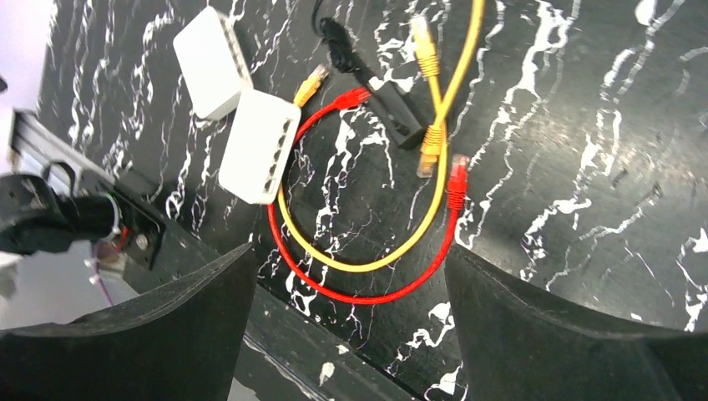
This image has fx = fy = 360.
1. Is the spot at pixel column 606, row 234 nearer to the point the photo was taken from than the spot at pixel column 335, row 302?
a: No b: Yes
b: Yes
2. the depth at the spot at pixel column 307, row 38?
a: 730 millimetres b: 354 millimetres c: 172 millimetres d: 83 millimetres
b: 354 millimetres
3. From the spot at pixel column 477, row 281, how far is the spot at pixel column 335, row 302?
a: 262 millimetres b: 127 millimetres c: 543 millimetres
a: 262 millimetres
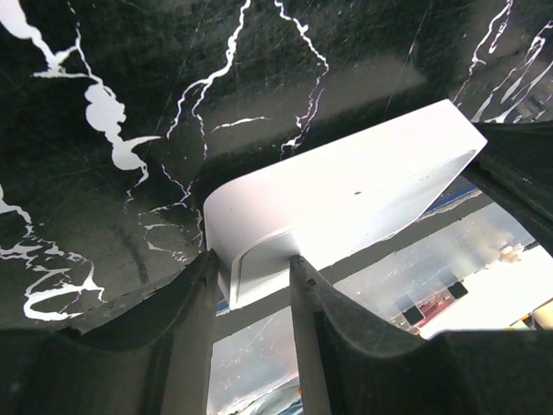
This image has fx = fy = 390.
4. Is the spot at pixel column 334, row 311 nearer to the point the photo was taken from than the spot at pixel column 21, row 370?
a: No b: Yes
a: No
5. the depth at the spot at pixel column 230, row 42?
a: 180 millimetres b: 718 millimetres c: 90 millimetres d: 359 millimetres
c: 90 millimetres
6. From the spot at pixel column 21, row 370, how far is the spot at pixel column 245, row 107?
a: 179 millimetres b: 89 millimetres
b: 89 millimetres
